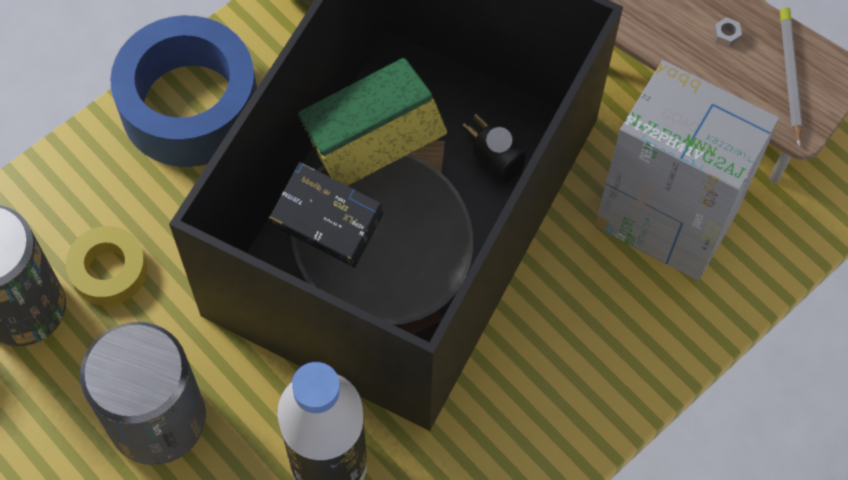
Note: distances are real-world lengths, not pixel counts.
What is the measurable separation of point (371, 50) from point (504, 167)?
0.166 m

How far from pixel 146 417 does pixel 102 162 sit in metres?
0.281

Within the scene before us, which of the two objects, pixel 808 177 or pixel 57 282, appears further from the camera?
pixel 808 177

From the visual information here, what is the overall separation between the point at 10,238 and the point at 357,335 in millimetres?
258

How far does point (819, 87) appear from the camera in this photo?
118.5cm

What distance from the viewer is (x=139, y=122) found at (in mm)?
1189

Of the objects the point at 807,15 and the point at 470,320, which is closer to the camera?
the point at 470,320

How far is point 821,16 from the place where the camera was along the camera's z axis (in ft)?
7.867

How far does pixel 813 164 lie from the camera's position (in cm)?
123.3

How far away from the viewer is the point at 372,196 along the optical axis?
1.164 meters

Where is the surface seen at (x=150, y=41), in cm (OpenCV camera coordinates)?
(-22.0, -16.0, 122.0)

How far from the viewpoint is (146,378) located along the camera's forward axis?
40.81 inches

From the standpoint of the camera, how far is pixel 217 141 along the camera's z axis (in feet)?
3.949

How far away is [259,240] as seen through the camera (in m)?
1.197

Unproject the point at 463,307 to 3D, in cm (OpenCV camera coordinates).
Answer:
(2.7, 4.5, 101.7)

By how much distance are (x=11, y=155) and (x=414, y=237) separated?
1.280 m

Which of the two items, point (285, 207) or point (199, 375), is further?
point (199, 375)
